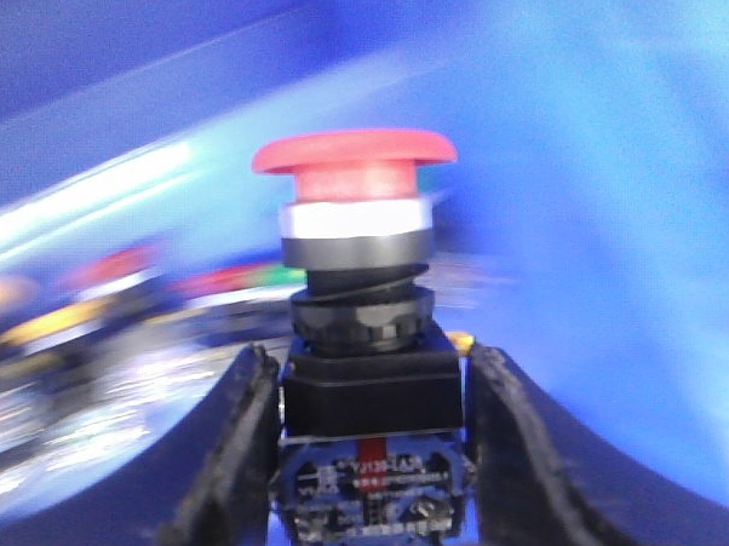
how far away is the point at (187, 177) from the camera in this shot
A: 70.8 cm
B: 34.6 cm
B
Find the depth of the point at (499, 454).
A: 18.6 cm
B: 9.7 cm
B
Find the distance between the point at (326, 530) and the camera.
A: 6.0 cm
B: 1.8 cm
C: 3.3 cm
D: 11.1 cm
D
